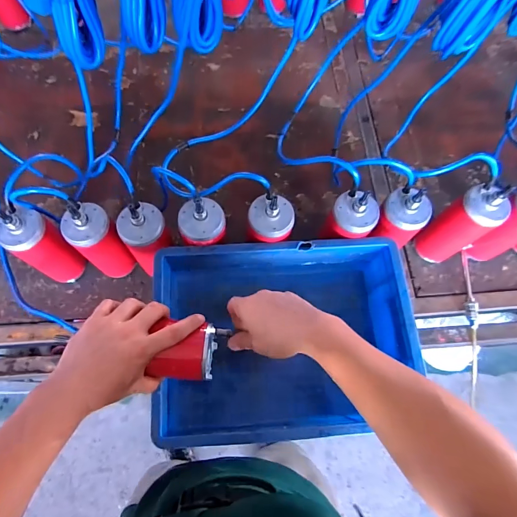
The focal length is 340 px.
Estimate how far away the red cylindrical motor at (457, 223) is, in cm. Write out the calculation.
Opposite edges: (417, 253), (506, 193)
Physical size ≈ 20.2 cm
Size in pixels = √((506 − 417)² + (253 − 193)²) = 107 px
Depth = focal length × physical size / size in pixels = 340 × 20.2 / 107 = 64.2 cm
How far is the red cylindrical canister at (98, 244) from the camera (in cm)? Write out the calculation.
Opposite edges: (67, 207), (135, 266)
Physical size ≈ 16.3 cm
Size in pixels = √((135 − 67)² + (266 − 207)²) = 90 px
Depth = focal length × physical size / size in pixels = 340 × 16.3 / 90 = 61.6 cm
